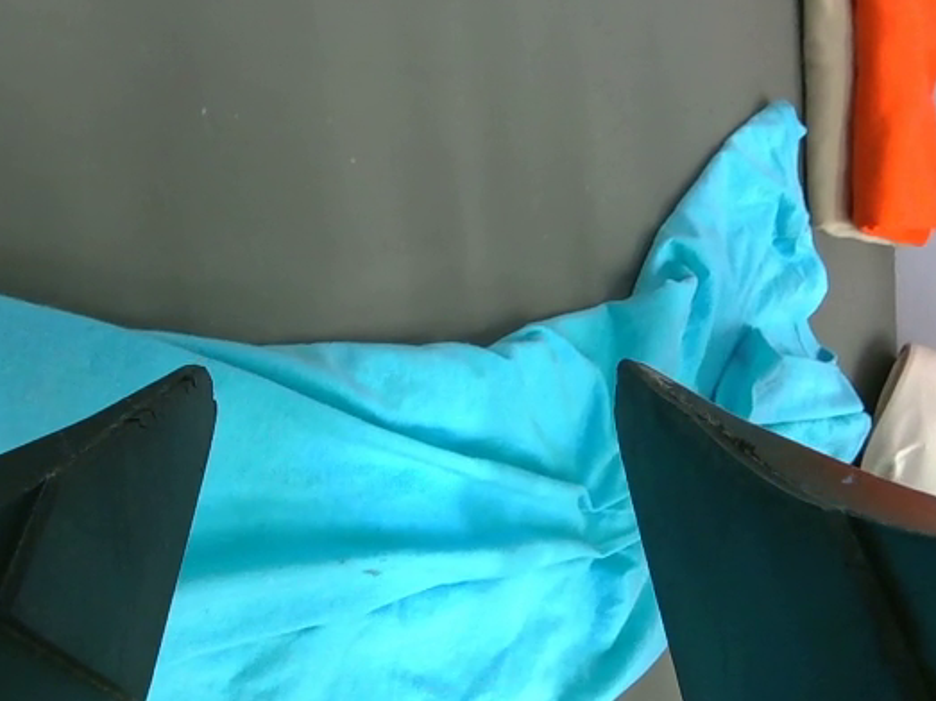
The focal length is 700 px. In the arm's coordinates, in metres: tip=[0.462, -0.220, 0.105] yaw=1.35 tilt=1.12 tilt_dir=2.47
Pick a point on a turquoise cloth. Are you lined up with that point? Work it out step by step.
Turquoise cloth: at (416, 548)
Spot straight below the gripper: (262, 371)
Offset right in the image ≈ 0.060 m
Offset up in the image ≈ -0.061 m
Image right, in the arm's axes = (cos(yaw), sin(yaw)) = (cos(1.35), sin(1.35)) = (0.219, 0.976)
Image up, in the arm's axes = (-sin(yaw), cos(yaw)) = (-0.976, 0.219)
Move = offset right × image right + offset up × image up = 0.060 × (0.219, 0.976) + (-0.061) × (-0.976, 0.219) = (0.073, 0.045) m
Target = tip + move = (0.462, -0.220) + (0.073, 0.045) = (0.535, -0.175) m
Length of the move = √(0.073² + 0.045²) = 0.086 m
Lined up (within 0.02 m)? 0.086 ≥ 0.02, so no
